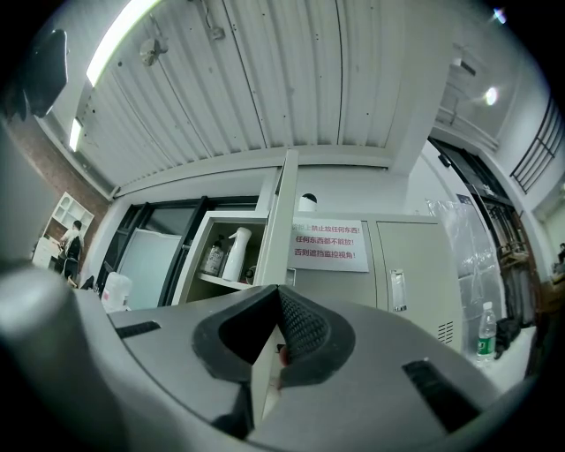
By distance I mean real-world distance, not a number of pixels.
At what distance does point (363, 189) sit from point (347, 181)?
0.15m

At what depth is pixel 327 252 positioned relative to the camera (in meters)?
0.33

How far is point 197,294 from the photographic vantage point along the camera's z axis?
1.307 ft

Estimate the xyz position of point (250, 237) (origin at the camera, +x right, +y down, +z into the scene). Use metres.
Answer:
(-0.117, 0.058, 0.506)

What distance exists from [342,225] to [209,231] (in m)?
0.47

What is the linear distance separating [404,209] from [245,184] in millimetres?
1517

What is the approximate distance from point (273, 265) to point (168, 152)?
7.307 feet

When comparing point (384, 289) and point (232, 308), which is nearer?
point (232, 308)

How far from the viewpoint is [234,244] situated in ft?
1.53

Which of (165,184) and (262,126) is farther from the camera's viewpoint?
(165,184)

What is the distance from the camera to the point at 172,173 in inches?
62.72

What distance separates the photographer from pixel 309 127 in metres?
1.06

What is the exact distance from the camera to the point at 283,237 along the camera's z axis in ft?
0.44

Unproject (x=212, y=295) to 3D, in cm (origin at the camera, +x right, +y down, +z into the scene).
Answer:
(-27.7, 29.5, 47.0)

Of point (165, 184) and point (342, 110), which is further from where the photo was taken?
point (165, 184)

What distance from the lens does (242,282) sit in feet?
1.48

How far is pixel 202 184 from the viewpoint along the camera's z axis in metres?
1.49
